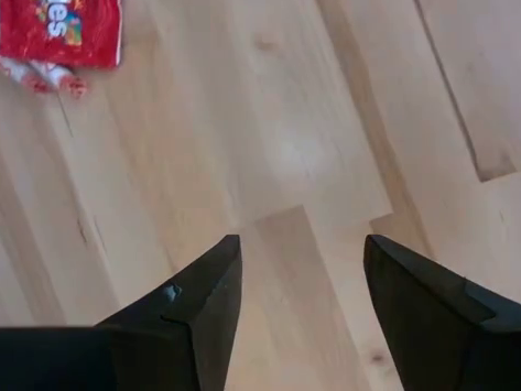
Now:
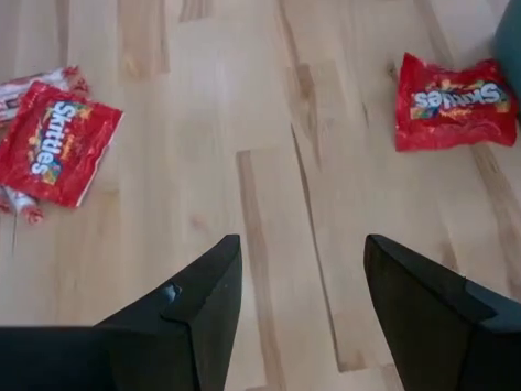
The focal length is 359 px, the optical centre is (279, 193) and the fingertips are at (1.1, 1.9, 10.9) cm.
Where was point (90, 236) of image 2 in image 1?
[146, 94]
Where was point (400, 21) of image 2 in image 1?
out of view
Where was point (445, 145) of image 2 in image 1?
out of view
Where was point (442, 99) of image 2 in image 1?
out of view
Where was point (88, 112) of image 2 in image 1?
out of view
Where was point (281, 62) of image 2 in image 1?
out of view
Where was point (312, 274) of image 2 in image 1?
[428, 73]
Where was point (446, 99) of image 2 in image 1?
out of view
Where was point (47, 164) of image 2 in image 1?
[64, 20]
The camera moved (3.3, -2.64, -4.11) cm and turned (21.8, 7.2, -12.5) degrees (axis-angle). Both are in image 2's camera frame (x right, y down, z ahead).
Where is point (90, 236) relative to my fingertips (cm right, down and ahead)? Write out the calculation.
In image 1: (146, 94)
Lens distortion: small
Corrected for the turn = (146, 94) rotated by (-21.8, -7.2, 12.5) degrees = (110, 199)
Parallax in y = 199 - 236 = -37 px
Pixels from centre = 199 - 193 = 6 px
Depth = (focal length × move down - pixels from centre × move ahead) / parallax = (359 × (-2.64) - 6 × (-4.11)) / (-37) = (-947.76 - (-24.66)) / (-37) = -923.1 / (-37) = 24.9 cm
Right of the camera = (x - centre x) × depth / focal length = (90 - 279) × 24.9 / 359 = -13.1 cm
Down from the camera = (y - centre y) × depth / focal length = (236 - 193) × 24.9 / 359 = 3.0 cm
From the fingertips = (right, down, depth) - fingertips = (-13.1, 3.0, 24.9) - (1.1, 1.9, 10.9) = (-14.2, 1.1, 14.0) cm
Between the fingers? no
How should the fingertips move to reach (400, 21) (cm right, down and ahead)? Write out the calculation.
In image 1: out of view, so can't triangulate
Depth ≈ 28.8 cm
Right of the camera = (x - centre x) × depth / focal length = (400 - 279) × 28.8 / 359 = 9.7 cm
Down from the camera = (y - centre y) × depth / focal length = (21 - 193) × 28.8 / 359 = -13.8 cm
From the fingertips = (right, down, depth) - fingertips = (9.7, -13.8, 28.8) - (1.1, 1.9, 10.9) = (8.6, -15.7, 17.9) cm
Between the fingers? no
